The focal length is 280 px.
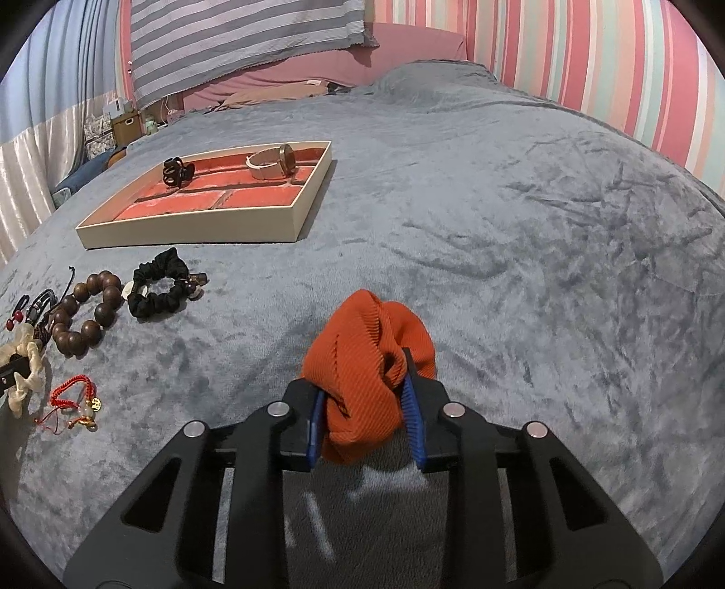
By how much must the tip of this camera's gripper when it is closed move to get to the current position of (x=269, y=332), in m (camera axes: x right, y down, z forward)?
(-0.058, -0.009, 0.035)

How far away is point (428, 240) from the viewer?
0.740ft

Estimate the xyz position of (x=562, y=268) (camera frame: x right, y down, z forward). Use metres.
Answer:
(0.174, -0.017, 0.198)

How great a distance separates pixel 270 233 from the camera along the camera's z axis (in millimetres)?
228

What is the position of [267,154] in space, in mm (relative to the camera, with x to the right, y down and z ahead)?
(-142, -201, 371)

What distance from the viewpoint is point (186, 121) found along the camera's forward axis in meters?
1.007

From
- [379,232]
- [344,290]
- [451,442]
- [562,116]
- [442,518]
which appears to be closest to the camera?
[451,442]

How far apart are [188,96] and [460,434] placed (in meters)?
2.249

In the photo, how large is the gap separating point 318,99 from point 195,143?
2.405ft

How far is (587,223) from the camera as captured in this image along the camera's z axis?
0.711 ft

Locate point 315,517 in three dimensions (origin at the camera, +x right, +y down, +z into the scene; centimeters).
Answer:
(-2.0, 10.1, 9.1)

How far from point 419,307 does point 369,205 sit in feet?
0.452

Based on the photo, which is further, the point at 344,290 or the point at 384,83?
the point at 384,83

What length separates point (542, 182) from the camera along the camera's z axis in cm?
27.0

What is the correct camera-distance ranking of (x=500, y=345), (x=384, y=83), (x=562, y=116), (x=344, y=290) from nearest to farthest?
1. (x=500, y=345)
2. (x=344, y=290)
3. (x=562, y=116)
4. (x=384, y=83)

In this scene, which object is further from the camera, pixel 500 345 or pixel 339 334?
pixel 500 345

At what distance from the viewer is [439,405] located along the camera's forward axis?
78 millimetres

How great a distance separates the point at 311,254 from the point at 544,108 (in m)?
0.540

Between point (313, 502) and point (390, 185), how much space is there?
305 millimetres

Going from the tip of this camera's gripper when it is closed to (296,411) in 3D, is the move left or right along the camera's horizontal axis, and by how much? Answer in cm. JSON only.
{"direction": "left", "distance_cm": 2.1}

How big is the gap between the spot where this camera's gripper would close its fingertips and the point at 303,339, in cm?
4.8

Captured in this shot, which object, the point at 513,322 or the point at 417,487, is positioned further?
the point at 513,322

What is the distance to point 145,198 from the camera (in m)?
0.339

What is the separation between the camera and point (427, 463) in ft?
0.198

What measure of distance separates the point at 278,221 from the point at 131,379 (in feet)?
0.552

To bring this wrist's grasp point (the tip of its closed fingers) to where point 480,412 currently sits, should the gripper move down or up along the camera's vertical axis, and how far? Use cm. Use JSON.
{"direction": "down", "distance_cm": 2.9}

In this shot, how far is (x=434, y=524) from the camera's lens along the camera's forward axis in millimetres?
86
